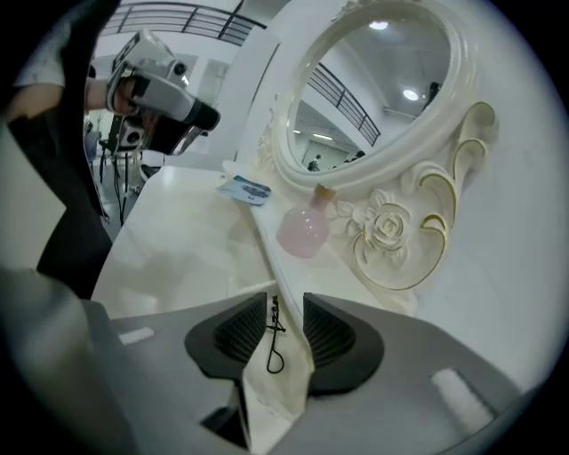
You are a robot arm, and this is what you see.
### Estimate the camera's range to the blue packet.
about 31.4 centimeters

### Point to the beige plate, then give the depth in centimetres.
not visible

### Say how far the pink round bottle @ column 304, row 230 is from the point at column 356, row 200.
about 10.7 centimeters

